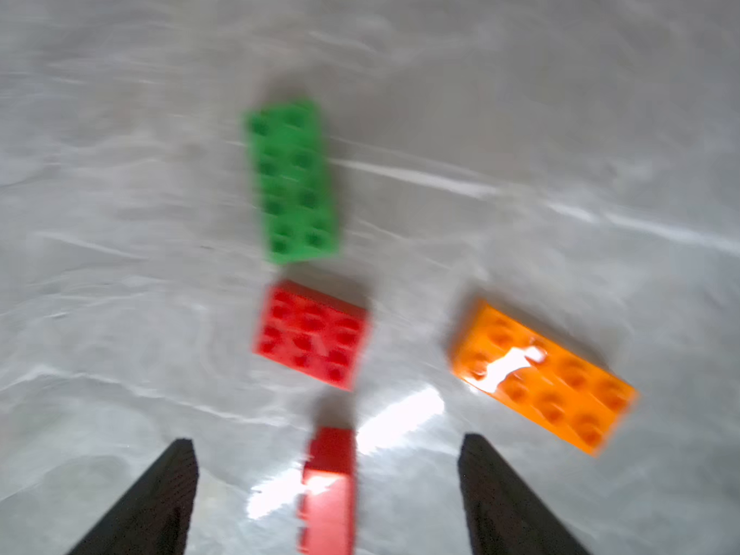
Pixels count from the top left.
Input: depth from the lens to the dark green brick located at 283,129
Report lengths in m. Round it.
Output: 0.16 m
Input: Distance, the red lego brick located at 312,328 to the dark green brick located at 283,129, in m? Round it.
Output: 0.08 m
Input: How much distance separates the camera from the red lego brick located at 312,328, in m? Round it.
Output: 0.17 m
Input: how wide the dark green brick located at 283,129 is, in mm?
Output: 33 mm
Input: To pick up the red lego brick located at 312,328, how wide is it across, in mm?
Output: 47 mm
